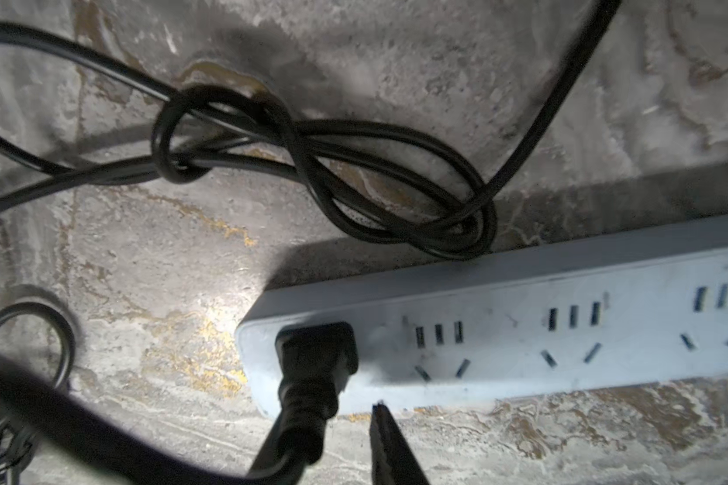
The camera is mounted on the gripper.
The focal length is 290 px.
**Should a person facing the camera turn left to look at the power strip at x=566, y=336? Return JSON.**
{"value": "yes"}

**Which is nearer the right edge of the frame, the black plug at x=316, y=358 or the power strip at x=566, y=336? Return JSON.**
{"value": "the power strip"}

